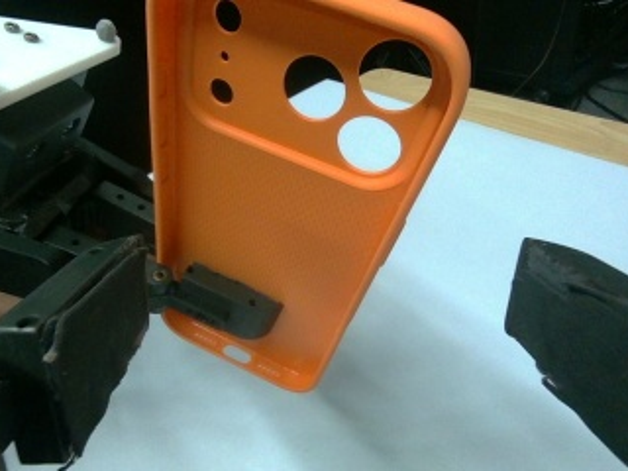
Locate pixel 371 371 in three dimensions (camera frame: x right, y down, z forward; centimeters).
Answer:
(3.5, 8.4, 26.5)

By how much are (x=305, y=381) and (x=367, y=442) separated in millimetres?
75

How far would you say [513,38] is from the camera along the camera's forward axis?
1.455m

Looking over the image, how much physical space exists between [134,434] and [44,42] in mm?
226

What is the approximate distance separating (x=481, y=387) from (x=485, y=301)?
0.062 m

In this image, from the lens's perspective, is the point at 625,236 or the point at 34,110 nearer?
the point at 34,110

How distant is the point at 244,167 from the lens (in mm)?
128

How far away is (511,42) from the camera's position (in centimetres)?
146.7

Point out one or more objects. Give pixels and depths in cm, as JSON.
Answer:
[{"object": "case", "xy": [291, 197], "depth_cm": 12.9}]

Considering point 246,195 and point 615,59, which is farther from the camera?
point 615,59

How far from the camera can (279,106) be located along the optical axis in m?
0.112

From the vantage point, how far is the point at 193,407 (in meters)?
0.266

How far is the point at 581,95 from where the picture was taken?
1.599 meters

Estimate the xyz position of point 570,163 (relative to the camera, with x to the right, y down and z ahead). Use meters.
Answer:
(0.216, -0.061, 0.375)

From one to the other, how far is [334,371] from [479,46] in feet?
5.177

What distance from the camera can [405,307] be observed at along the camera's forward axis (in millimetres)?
296

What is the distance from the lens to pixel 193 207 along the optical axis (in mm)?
151

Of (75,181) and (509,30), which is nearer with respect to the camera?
(75,181)
